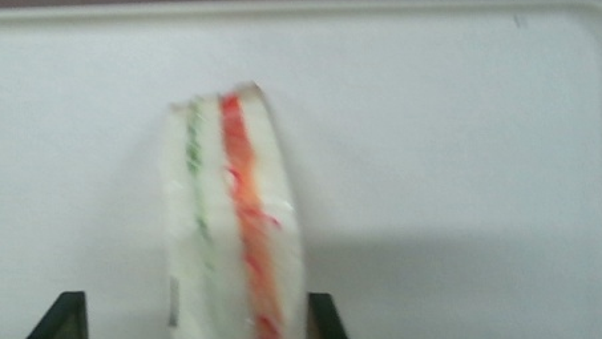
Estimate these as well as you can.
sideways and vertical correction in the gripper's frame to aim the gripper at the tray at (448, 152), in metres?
Go 0.117m to the right and 0.034m up.
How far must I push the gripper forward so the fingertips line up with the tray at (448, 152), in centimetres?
9.7cm in the pointing direction.
